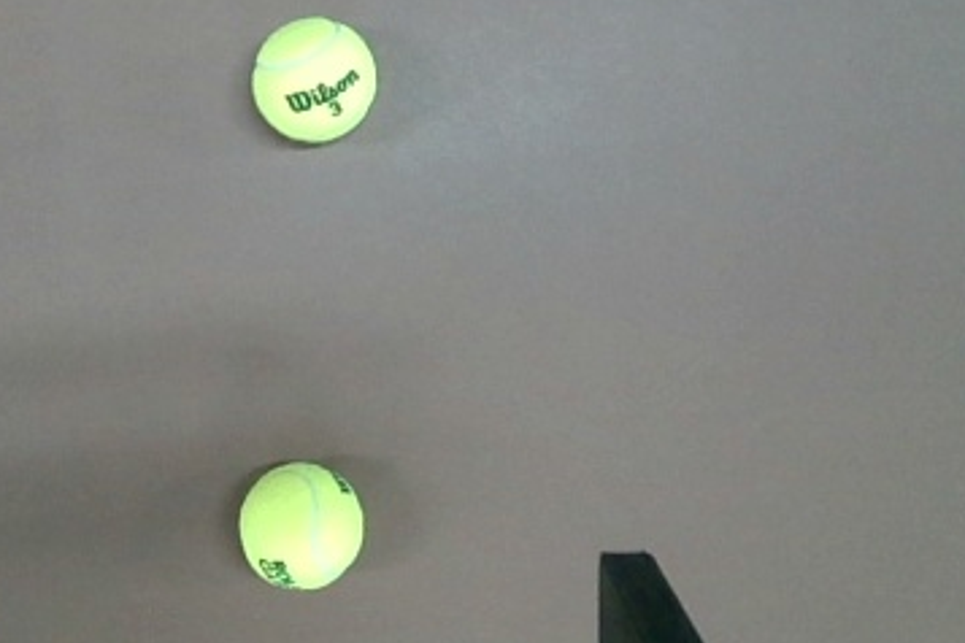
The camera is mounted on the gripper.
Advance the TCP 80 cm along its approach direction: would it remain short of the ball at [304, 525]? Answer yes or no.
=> no
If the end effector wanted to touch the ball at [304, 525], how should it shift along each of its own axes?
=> 1.6 cm left, 16.0 cm down, 37.4 cm forward
